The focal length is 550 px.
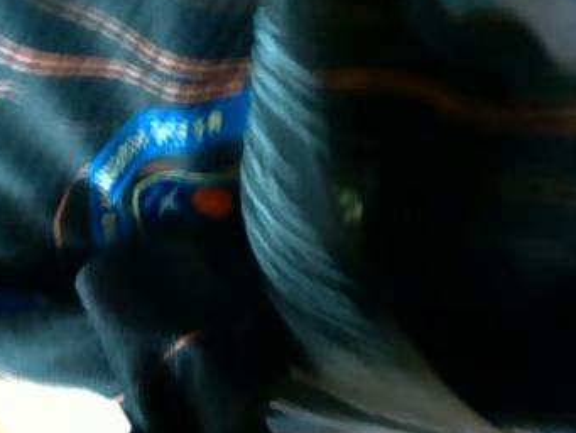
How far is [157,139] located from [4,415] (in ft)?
0.482

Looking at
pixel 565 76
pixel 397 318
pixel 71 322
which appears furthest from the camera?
pixel 71 322

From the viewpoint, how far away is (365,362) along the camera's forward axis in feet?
0.328

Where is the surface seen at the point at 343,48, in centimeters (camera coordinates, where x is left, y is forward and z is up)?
(-0.8, 8.1, 2.4)

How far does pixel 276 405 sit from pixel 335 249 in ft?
0.117

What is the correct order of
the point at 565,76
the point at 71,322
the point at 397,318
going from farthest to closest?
the point at 71,322, the point at 397,318, the point at 565,76

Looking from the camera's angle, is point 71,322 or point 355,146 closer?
point 355,146

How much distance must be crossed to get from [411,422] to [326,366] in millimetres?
19

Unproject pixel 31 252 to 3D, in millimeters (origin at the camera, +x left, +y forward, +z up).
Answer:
(65, 130, -9)

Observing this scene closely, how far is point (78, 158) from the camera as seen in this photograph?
0.362 feet

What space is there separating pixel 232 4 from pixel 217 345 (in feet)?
0.187

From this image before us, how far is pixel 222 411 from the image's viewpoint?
0.245 ft

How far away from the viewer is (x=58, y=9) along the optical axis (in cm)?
9.4

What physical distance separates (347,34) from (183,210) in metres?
0.047

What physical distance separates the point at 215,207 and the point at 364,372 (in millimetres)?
40

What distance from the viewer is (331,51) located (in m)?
0.081

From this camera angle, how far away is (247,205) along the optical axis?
98mm

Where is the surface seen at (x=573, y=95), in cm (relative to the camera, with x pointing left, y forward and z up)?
(-3.7, 7.9, 1.6)

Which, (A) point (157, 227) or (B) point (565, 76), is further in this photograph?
(A) point (157, 227)

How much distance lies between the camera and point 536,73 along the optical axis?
0.257ft

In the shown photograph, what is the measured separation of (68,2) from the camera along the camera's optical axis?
0.093 metres

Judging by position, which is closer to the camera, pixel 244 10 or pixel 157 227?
pixel 244 10

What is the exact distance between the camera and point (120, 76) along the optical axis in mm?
97
